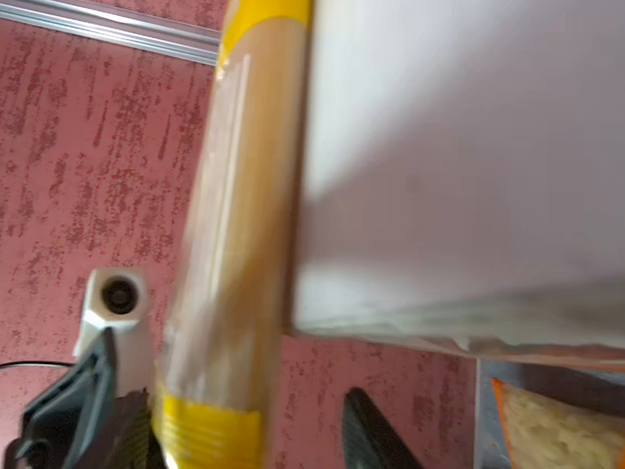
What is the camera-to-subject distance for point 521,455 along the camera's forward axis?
41.2cm

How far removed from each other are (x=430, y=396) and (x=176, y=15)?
594 mm

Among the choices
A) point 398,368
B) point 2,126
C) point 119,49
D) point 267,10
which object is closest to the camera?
point 267,10

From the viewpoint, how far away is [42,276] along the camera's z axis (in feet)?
1.375

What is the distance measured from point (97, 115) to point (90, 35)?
0.108 metres

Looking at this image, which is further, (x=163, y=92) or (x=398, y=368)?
(x=398, y=368)

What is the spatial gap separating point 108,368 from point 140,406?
0.021m

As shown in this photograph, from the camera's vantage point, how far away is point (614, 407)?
390 millimetres

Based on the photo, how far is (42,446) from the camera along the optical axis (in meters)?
0.131

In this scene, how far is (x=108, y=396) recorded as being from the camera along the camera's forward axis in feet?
0.340

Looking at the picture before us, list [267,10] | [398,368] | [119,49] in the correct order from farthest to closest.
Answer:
1. [398,368]
2. [119,49]
3. [267,10]

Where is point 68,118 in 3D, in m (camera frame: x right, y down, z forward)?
(-0.326, -0.145, 0.439)

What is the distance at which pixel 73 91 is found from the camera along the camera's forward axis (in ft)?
1.452

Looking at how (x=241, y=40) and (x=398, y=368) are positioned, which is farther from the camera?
(x=398, y=368)

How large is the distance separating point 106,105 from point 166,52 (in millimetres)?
111

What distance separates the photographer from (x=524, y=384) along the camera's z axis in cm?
47.2

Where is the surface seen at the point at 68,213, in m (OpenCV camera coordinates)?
(-0.315, -0.024, 0.433)

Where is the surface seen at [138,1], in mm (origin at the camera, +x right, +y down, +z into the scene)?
(-224, -283, 428)

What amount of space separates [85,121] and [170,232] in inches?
7.21

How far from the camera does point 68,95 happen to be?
440 mm

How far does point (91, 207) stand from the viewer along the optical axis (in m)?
0.442

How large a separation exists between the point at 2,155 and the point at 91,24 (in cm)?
20.2
